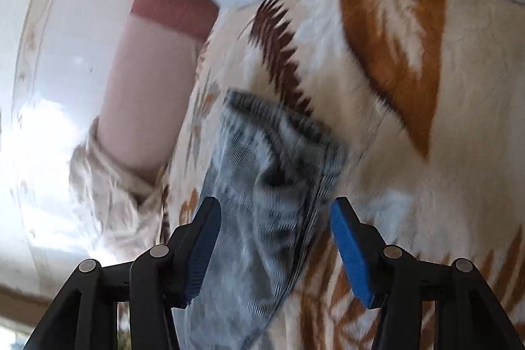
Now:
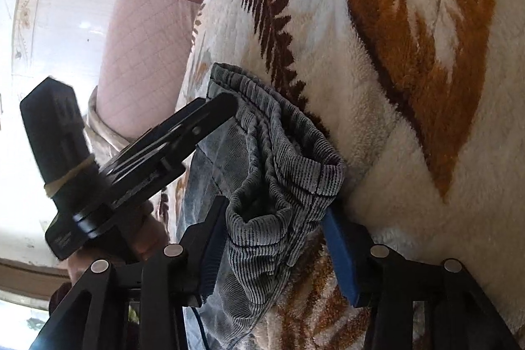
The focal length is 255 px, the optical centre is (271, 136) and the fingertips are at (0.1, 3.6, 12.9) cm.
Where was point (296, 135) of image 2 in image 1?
[305, 133]
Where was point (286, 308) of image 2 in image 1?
[303, 289]
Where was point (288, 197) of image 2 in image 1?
[301, 177]
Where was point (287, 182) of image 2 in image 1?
[300, 166]
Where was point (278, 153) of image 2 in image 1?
[290, 146]
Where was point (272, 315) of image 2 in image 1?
[290, 300]
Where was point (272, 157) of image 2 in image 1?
[285, 150]
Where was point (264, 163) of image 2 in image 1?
[278, 156]
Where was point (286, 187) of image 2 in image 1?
[299, 170]
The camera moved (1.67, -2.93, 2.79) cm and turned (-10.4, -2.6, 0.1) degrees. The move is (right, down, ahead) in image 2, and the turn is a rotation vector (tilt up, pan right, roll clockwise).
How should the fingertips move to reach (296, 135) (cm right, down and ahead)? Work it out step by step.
Same point in image 1: (305, 133)
Lens distortion: small
With the camera's turn undone = (305, 133) rotated by (10.4, 2.6, -0.1) degrees = (318, 86)
Shift in y = 86 − 135 = -49 px
Pixels from centre = 86 − 136 = -50 px
Depth = (focal length × move down − pixels from centre × move ahead) ÷ shift = (255 × (-2.93) − (-50) × 2.79) ÷ (-49) = (-747.15 − (-139.5)) ÷ (-49) = -607.65 ÷ (-49) = 12.4 cm
Right of the camera = (x − centre x) × depth ÷ focal length = (296 − 271) × 12.4 ÷ 255 = 1.2 cm
Down from the camera = (y − centre y) × depth ÷ focal length = (135 − 136) × 12.4 ÷ 255 = 0.0 cm
From the fingertips = (right, down, depth) − fingertips = (1.2, 0.0, 12.4) − (0.1, 3.6, 12.9) = (1.1, -3.6, -0.5) cm
Would the fingertips close on that exact spot? no
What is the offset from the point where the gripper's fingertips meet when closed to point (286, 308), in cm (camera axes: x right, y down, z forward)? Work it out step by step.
Same point in image 1: (303, 289)
Lens distortion: too large to triangulate
Estimated depth ≈ 12.1 cm
Right of the camera ≈ 0.8 cm
Down from the camera ≈ 9.8 cm
From the fingertips = (right, down, depth) − fingertips = (0.8, 9.8, 12.1) − (0.1, 3.6, 12.9) = (0.7, 6.2, -0.8) cm
Would the fingertips close on that exact spot? no
